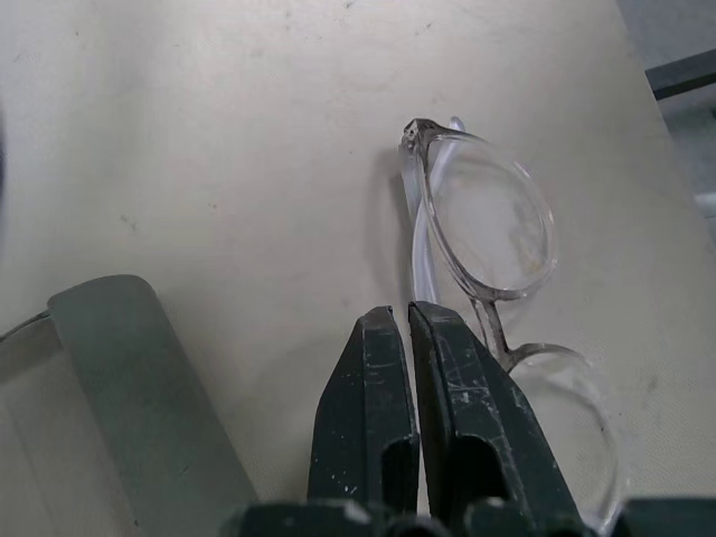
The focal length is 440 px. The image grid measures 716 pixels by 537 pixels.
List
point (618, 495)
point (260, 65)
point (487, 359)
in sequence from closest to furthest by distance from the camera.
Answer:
point (487, 359) < point (618, 495) < point (260, 65)

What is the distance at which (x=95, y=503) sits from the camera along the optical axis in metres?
0.126

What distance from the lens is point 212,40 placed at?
16.0 cm

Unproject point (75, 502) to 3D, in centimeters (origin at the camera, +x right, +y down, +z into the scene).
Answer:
(-8.2, 6.8, 12.6)

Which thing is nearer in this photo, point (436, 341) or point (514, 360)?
point (436, 341)

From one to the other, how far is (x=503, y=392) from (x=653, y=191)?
0.372ft

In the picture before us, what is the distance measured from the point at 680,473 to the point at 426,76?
14.8 centimetres

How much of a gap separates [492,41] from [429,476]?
0.147 m

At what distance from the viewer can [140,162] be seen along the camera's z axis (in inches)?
5.92

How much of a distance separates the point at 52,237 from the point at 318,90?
0.103 m

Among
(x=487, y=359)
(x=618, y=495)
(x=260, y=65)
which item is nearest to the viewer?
(x=487, y=359)

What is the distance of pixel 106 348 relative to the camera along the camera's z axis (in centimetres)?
11.2

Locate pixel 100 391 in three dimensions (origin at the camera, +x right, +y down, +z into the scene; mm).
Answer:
(-63, 30, 107)

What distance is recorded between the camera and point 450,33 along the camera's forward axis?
157 millimetres

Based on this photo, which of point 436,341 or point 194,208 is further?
point 194,208

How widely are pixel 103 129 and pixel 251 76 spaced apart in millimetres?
55

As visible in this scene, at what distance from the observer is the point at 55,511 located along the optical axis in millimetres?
126

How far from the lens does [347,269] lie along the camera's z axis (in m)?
0.140

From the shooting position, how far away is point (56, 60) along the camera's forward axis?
0.161m

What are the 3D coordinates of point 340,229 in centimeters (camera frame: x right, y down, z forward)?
(-0.6, -1.3, 14.3)

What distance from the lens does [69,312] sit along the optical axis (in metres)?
0.116

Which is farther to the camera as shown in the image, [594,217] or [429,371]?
[594,217]
